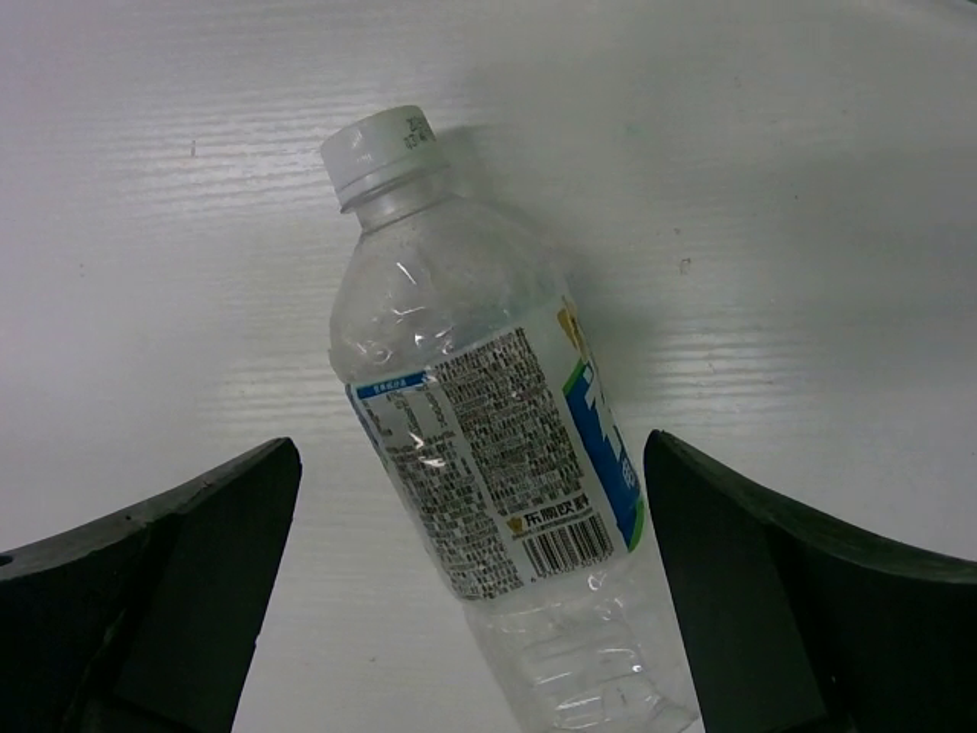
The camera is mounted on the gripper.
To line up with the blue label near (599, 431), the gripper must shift right.
